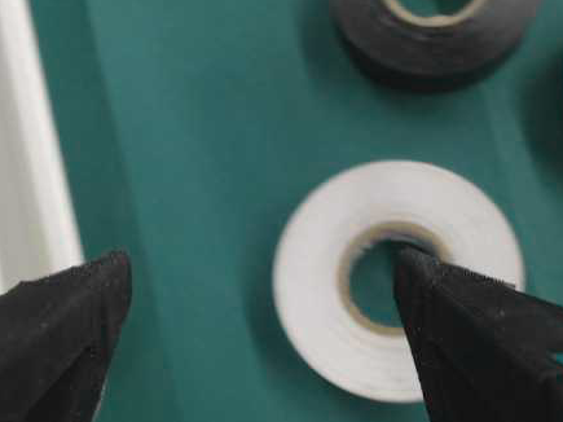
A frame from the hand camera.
Query: What's the distance from my viewpoint to the white tape at pixel x=309, y=285, in meters? Leave out the unit.
Result: 0.262
Query: Give me the depth of the surface at x=286, y=385. (Unit: meters) Leave out the unit.
Result: 0.273
Query: Give me the depth of the surface at x=207, y=197. (Unit: meters) Leave out the unit.
Result: 0.289
Query: Give me the direct distance from the surface at x=207, y=197 to the white tape at pixel x=309, y=285. (Unit: meters) Leave out the unit.
Result: 0.053
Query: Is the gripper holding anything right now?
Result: No, nothing held between the fingers
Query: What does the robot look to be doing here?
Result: It looks like it's moving in to pick up a roll of white tape.
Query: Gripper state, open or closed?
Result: Open
